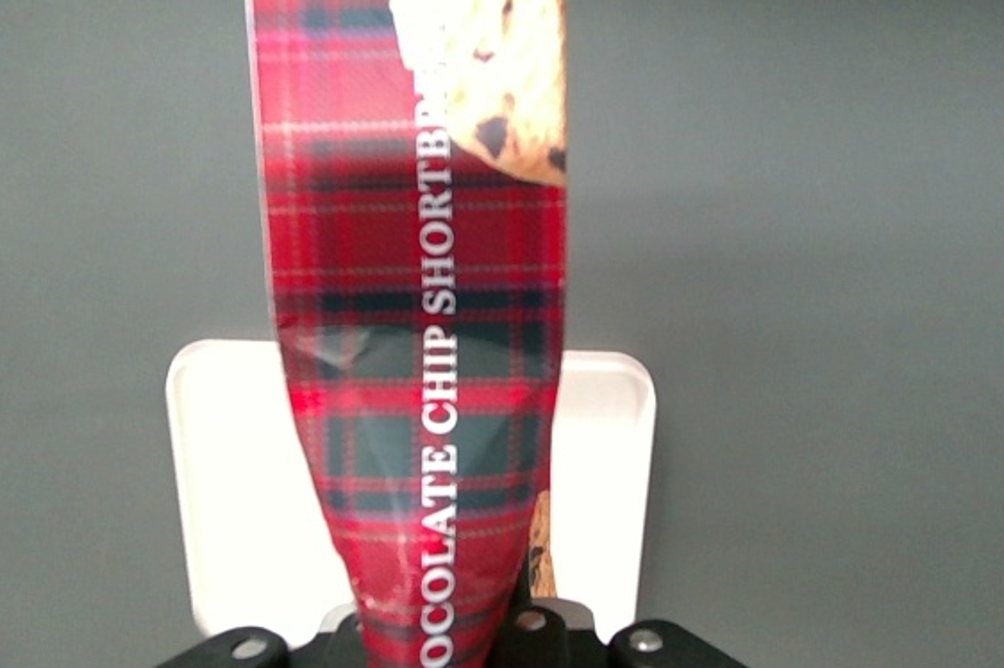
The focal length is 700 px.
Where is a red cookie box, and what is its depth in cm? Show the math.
Position in the image: (417, 308)
Edge pixels: (281, 351), (563, 339)
Apparent span = sqrt((563 - 281)^2 + (351 - 339)^2) = 282 px
Physical span ≈ 3.5 cm
Distance from the camera = focal length * physical span / apparent span = 700 * 3.5 / 282 = 8.7 cm
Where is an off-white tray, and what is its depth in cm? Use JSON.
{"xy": [229, 488], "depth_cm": 55.6}
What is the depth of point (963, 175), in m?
0.483
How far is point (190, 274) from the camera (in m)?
0.512
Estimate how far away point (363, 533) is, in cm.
8.7
